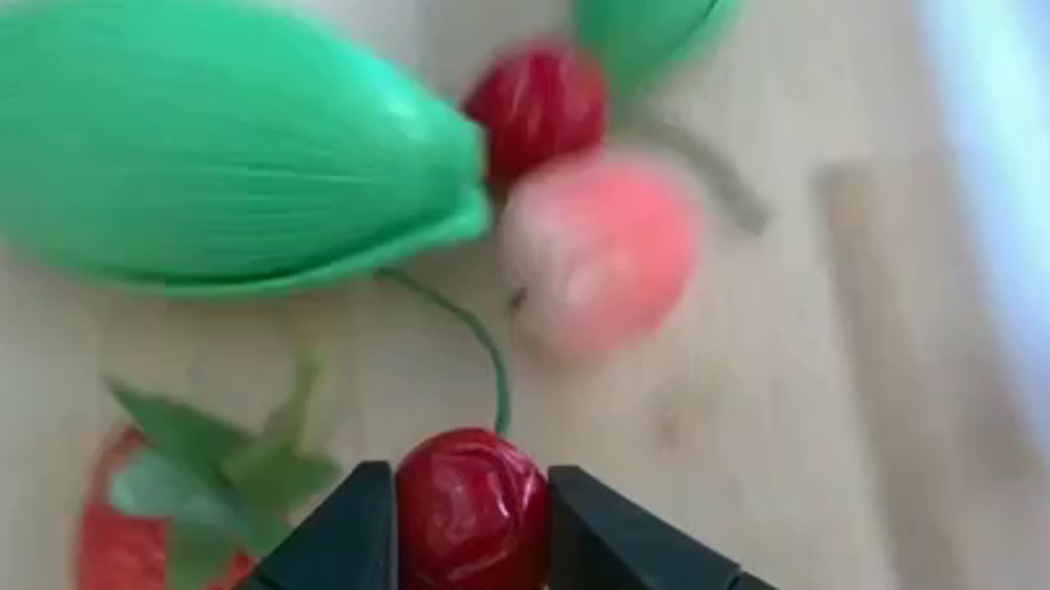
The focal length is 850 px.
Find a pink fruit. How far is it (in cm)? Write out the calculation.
Pixel: (601, 254)
Edges: (581, 155), (635, 342)
Apparent span = sqrt((635 - 581)^2 + (342 - 155)^2) = 195 px
Real span ≈ 3.1 cm
Distance from the camera = focal length * real span / apparent span = 850 * 3.1 / 195 = 13.5 cm
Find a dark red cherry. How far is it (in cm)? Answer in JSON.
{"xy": [471, 529], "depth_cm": 9.4}
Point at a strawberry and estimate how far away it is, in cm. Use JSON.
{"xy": [156, 529], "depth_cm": 12.1}
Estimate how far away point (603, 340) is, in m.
0.132
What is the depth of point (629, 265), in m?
0.127
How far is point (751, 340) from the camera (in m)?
0.149
